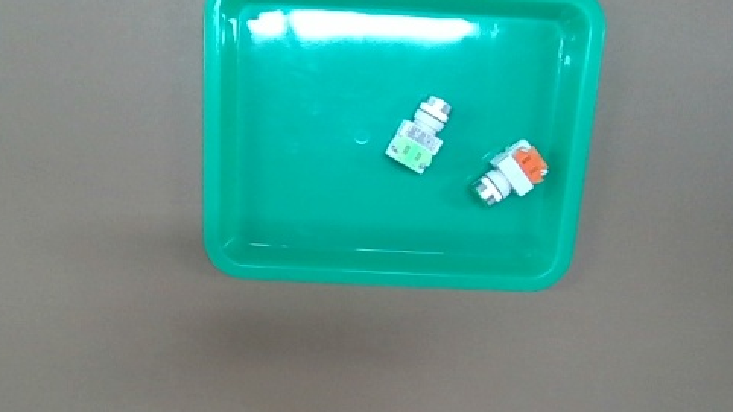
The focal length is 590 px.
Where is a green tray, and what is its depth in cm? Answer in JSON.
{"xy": [323, 58], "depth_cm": 51.2}
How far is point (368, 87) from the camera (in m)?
0.52
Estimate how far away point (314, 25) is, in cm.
50.4
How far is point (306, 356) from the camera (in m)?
0.58
